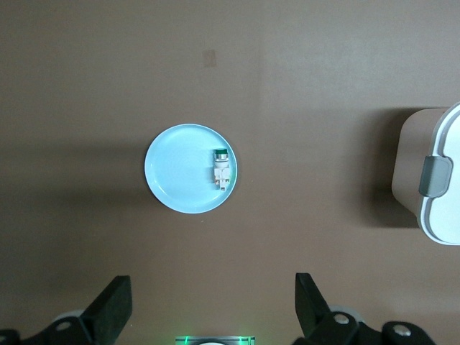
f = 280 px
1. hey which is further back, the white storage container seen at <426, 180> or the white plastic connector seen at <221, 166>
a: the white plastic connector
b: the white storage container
a
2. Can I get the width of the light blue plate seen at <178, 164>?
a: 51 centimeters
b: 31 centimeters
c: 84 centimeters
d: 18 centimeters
d
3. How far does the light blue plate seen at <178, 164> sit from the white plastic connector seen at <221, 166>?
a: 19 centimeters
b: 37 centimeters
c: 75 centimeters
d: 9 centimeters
d
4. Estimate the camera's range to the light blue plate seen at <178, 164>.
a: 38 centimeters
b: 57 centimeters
b
